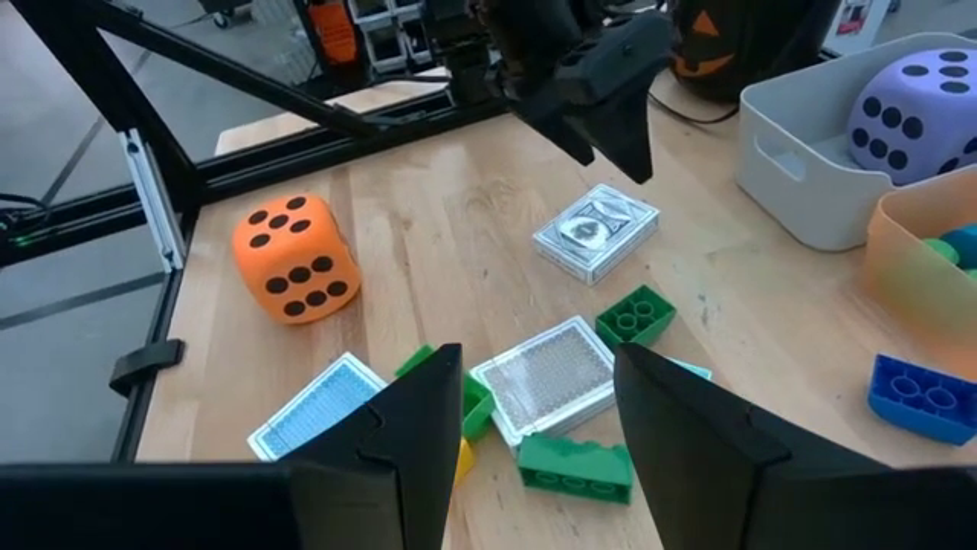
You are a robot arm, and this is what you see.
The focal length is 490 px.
If this photo were printed and then turned round through a half circle, which side would the orange bin at x=918, y=284 be on, right or left?
left
Gust hitting the grey bin at x=799, y=173 on its centre-facing side: would it move left or right in the photo?
right
